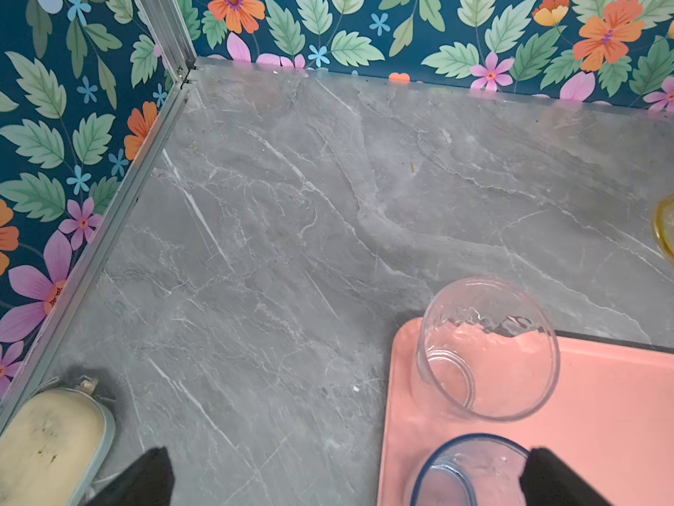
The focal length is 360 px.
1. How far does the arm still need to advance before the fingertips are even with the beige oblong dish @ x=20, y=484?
Around 11.2 centimeters.
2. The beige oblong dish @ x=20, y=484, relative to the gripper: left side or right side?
Left.
